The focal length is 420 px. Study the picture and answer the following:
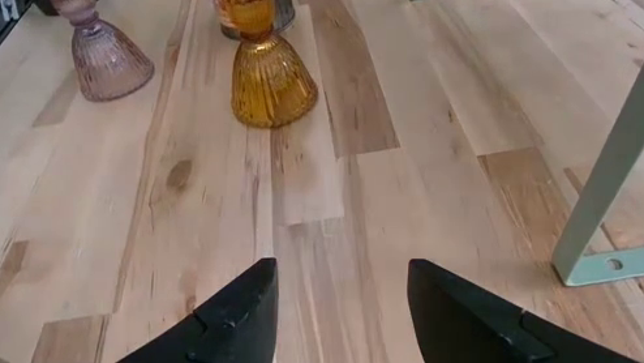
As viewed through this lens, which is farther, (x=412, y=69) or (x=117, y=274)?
(x=412, y=69)

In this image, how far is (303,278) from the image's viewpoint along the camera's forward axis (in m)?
0.229

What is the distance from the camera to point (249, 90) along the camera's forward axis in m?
0.312

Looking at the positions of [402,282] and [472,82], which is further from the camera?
[472,82]

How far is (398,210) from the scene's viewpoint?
0.252 metres

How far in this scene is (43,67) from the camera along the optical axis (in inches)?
17.23

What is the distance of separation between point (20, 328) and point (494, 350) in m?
0.264

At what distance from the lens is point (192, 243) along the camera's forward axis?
0.256 metres

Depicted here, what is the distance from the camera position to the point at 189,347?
60 millimetres

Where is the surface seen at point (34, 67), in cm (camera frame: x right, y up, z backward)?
(-30.2, 12.0, -44.1)

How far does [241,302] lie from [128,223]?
22.7 centimetres

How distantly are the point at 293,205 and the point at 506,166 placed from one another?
134 mm

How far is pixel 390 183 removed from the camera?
0.268 meters

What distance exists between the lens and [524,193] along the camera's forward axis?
0.249 meters

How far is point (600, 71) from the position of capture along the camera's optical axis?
31.5 centimetres

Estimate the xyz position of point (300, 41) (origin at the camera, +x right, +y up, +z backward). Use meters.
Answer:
(-0.020, 0.130, -0.401)

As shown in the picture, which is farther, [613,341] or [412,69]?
[412,69]

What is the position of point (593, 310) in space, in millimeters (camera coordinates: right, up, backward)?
(128, -60, -198)

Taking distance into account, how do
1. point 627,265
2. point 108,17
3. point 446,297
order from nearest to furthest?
1. point 446,297
2. point 627,265
3. point 108,17

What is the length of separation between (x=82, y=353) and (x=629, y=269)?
0.926 ft

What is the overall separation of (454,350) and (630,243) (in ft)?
0.633

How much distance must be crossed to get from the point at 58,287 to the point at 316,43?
0.932 ft

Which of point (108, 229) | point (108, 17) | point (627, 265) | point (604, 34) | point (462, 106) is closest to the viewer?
point (627, 265)
